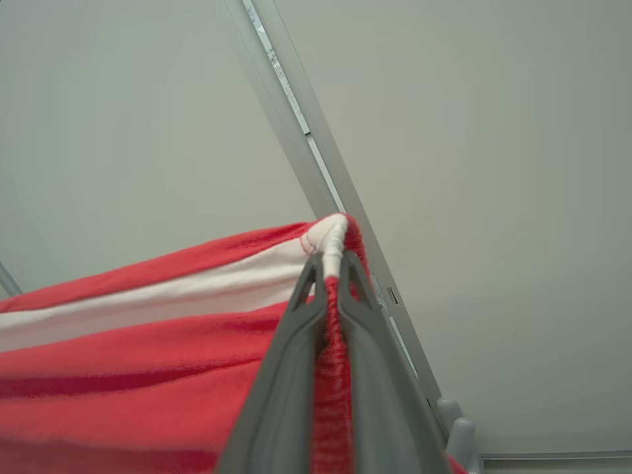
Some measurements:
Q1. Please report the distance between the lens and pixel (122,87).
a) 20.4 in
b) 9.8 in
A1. a) 20.4 in

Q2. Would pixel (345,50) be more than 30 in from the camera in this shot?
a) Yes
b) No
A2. b) No

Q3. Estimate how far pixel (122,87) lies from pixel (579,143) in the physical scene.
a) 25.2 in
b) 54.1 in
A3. a) 25.2 in

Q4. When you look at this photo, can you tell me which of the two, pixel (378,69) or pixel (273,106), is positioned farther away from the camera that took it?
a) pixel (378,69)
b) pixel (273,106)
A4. b) pixel (273,106)

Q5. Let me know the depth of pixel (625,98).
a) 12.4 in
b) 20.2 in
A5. a) 12.4 in

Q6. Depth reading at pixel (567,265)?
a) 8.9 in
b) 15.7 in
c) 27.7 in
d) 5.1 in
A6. b) 15.7 in

